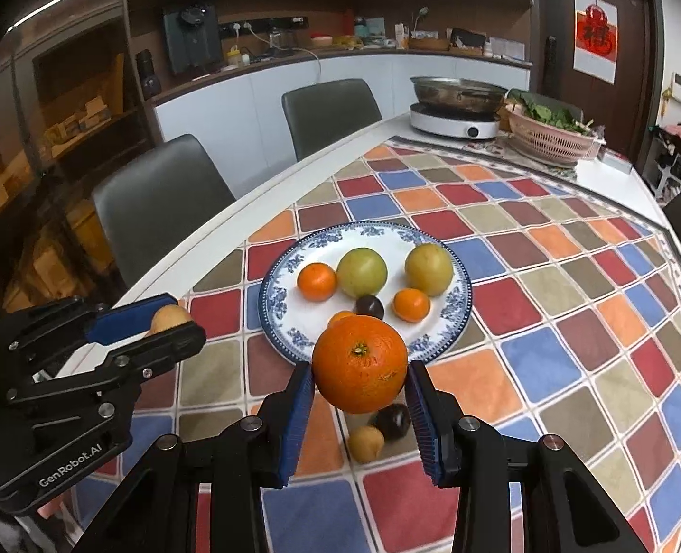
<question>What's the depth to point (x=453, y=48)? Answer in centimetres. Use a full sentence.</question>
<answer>Looking through the camera, point (x=453, y=48) is about 135.0 centimetres away.</answer>
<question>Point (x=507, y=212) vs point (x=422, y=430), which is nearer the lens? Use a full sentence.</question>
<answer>Weighing point (x=507, y=212) against point (x=422, y=430) for camera distance, the nearer is point (x=422, y=430).</answer>
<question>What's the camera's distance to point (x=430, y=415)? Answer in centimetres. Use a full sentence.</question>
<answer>Along the camera's viewing axis, point (x=430, y=415) is 7.9 centimetres out.</answer>
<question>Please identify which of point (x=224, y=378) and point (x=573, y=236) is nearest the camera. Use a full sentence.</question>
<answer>Comparing point (x=224, y=378) and point (x=573, y=236), the smaller distance from the camera belongs to point (x=224, y=378).</answer>
